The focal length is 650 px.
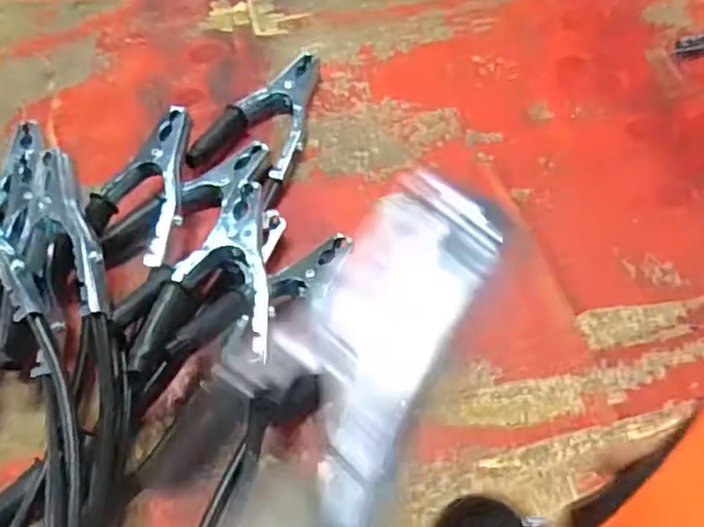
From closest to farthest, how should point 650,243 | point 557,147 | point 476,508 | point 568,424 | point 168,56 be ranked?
point 476,508
point 568,424
point 650,243
point 557,147
point 168,56

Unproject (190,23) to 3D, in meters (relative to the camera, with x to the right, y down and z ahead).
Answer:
(-0.158, -0.236, 0.637)

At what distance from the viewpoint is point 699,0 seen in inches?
24.52

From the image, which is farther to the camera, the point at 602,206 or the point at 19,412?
the point at 602,206

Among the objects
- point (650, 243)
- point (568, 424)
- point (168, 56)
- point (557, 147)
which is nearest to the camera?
point (568, 424)

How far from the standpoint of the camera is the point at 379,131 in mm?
545

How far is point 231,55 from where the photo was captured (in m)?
0.61

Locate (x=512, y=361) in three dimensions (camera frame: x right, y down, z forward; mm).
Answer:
(107, 66, 432)

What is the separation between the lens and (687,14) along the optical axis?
609 millimetres

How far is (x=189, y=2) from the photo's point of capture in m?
0.65

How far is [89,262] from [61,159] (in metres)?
0.10

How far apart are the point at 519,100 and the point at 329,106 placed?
0.534 feet

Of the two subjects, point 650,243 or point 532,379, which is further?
point 650,243

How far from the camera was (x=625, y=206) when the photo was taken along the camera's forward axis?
497 mm

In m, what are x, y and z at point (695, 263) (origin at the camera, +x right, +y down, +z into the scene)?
(0.247, 0.000, 0.466)

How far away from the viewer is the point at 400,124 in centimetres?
54.8

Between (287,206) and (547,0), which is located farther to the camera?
(547,0)

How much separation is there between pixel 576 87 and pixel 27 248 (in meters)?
0.46

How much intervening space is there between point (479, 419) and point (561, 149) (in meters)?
0.24

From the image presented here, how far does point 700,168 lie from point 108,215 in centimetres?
45.9

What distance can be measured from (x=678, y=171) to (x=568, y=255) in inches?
4.94

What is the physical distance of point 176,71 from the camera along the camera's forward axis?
0.60 meters

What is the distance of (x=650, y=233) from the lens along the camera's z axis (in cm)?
48.2
